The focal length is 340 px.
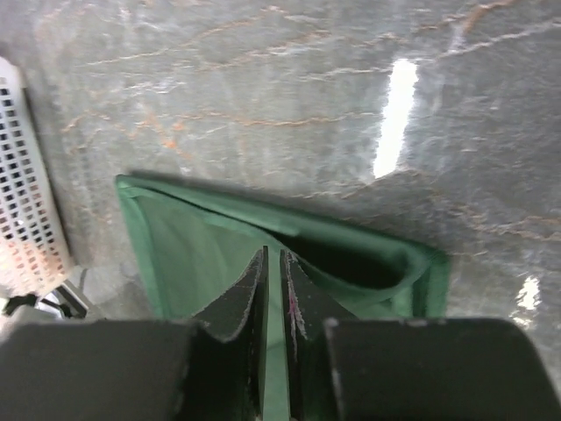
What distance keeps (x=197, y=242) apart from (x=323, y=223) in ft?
0.37

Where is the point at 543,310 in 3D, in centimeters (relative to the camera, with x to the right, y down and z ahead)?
(9.4, 3.5, 12.0)

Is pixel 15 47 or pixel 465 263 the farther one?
pixel 15 47

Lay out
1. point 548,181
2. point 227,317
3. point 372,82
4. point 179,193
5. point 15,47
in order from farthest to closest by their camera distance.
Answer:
point 15,47 → point 179,193 → point 372,82 → point 548,181 → point 227,317

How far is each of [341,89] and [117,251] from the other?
30.1cm

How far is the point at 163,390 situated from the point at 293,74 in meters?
0.14

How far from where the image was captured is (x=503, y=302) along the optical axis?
128 millimetres

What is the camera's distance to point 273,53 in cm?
15.2

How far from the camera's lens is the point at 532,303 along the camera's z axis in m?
0.12

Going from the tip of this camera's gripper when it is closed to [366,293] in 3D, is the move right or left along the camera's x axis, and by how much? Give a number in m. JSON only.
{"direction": "right", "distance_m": 0.040}

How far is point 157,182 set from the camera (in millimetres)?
243

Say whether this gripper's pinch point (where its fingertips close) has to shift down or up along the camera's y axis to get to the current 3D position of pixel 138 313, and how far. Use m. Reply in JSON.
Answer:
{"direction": "down", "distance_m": 0.093}

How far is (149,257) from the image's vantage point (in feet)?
0.92

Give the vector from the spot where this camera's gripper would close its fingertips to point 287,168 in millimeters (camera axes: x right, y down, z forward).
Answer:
(6, -42, 22)

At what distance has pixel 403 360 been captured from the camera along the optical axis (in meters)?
0.03

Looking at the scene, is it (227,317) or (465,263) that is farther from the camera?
(465,263)

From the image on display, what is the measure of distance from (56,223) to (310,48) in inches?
16.21

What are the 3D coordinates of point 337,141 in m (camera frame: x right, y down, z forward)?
(0.025, -0.030, 0.148)

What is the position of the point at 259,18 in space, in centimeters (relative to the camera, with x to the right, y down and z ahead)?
(-0.9, -8.5, 15.1)

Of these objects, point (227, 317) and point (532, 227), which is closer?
point (227, 317)

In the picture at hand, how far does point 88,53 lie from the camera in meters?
0.25

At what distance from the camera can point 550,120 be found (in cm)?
10.1

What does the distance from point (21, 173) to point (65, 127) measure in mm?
93

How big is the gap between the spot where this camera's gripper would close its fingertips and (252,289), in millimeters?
49

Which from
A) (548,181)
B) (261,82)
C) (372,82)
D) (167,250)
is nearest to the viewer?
(548,181)

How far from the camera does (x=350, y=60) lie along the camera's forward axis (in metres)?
0.13

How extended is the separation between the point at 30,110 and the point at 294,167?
357 mm
